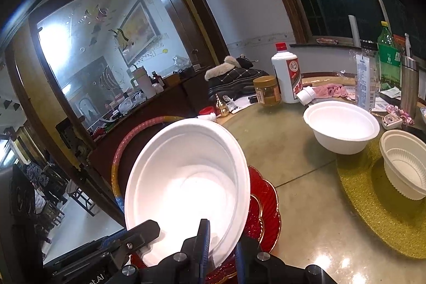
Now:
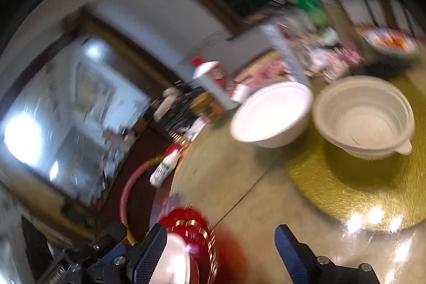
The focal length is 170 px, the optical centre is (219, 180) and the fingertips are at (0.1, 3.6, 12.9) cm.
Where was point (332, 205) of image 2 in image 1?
[371, 219]
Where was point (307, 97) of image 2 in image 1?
[375, 127]
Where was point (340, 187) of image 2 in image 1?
[379, 207]
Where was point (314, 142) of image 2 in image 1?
[364, 165]
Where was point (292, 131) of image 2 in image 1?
[355, 145]
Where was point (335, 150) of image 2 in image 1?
[380, 177]
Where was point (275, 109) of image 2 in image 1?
[341, 122]
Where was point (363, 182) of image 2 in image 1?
[395, 211]
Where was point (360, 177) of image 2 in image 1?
[393, 206]
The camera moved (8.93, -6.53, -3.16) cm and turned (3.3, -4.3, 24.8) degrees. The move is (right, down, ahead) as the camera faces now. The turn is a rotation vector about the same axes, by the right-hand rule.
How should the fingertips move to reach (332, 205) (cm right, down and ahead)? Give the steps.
Same point in image 1: (371, 219)
Lens distortion: too large to triangulate
Depth by eye ≈ 17.5 cm
Right of the camera ≈ 14.1 cm
Down from the camera ≈ 3.1 cm
Offset = (right, down, depth) - fingertips = (14.1, 3.1, 17.5) - (0.1, 3.6, 12.9) = (14.0, -0.5, 4.6) cm
Would the fingertips close on that exact spot? no
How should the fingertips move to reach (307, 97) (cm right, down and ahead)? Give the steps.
Same point in image 1: (375, 127)
Lens distortion: too large to triangulate
Depth by eye ≈ 20.7 cm
Right of the camera ≈ 13.2 cm
Down from the camera ≈ -12.5 cm
Offset = (right, down, depth) - fingertips = (13.2, -12.5, 20.7) - (0.1, 3.6, 12.9) = (13.1, -16.1, 7.8) cm
Would the fingertips close on that exact spot? no
